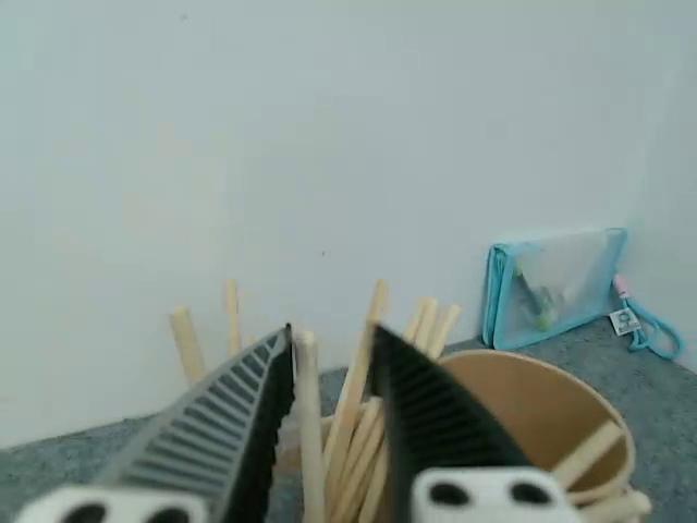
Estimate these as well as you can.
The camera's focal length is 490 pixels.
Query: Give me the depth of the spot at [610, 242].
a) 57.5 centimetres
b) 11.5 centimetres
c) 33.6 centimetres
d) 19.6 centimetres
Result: a
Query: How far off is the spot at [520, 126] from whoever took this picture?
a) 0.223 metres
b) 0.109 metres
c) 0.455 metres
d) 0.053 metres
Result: c
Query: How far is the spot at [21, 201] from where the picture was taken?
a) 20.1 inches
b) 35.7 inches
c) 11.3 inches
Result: c
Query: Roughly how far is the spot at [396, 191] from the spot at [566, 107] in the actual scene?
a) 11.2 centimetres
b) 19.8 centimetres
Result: b
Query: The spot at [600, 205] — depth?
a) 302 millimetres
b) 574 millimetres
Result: b
